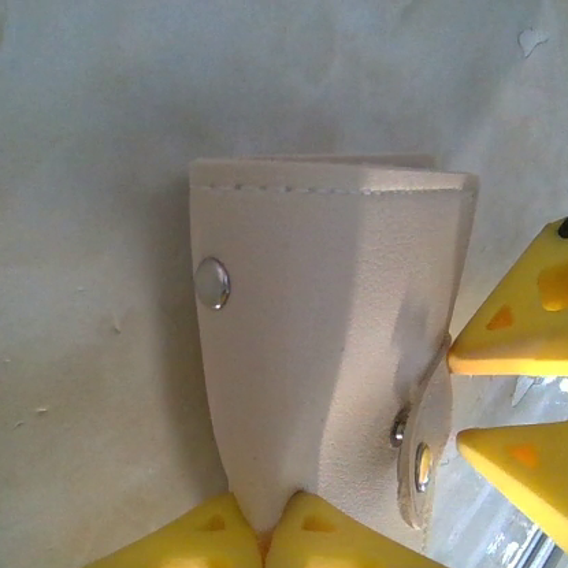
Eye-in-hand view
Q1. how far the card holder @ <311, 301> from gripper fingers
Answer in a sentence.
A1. The card holder @ <311, 301> sits 44 mm from the gripper's fingertips.

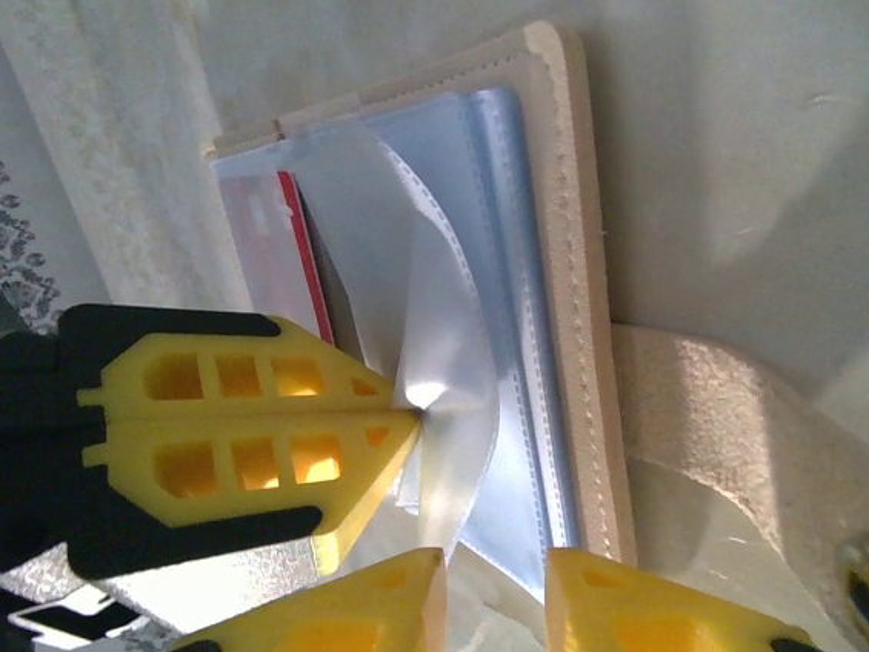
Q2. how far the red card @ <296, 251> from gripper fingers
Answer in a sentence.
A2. The red card @ <296, 251> sits 104 mm from the gripper's fingertips.

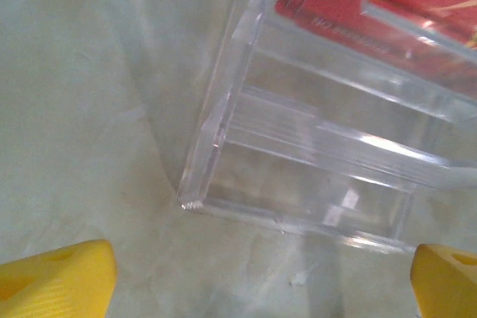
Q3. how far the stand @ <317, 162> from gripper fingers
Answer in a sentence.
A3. The stand @ <317, 162> sits 62 mm from the gripper's fingertips.

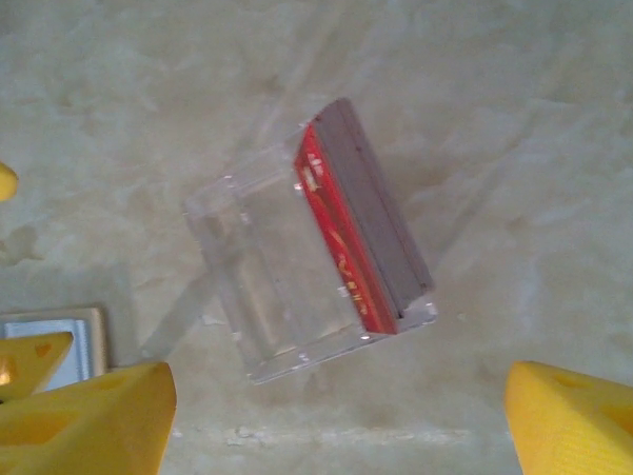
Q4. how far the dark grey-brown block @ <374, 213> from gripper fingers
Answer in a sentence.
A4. The dark grey-brown block @ <374, 213> sits 79 mm from the gripper's fingertips.

